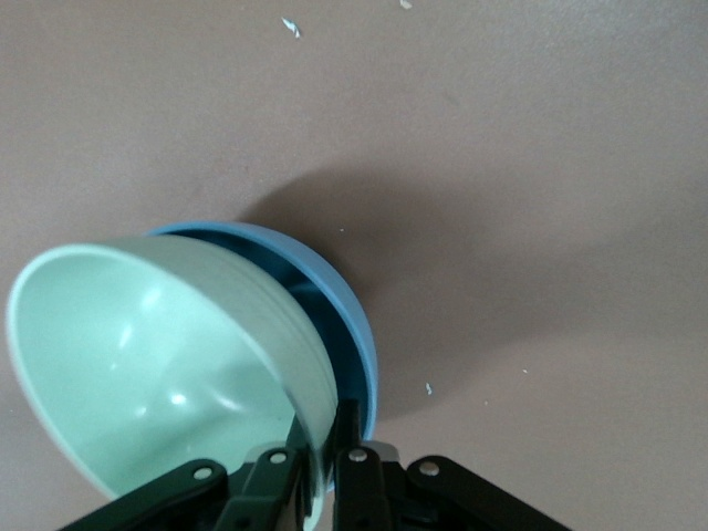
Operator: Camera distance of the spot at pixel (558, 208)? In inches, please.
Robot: 7.0 in.
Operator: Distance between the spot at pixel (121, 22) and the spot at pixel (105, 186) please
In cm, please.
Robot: 8.1 cm.
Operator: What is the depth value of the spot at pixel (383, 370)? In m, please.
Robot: 0.224 m.
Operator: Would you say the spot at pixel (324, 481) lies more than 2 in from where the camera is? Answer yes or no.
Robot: Yes.
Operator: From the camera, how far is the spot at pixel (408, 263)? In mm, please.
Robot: 202 mm.
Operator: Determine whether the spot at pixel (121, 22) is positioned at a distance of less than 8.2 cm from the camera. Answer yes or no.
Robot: No.
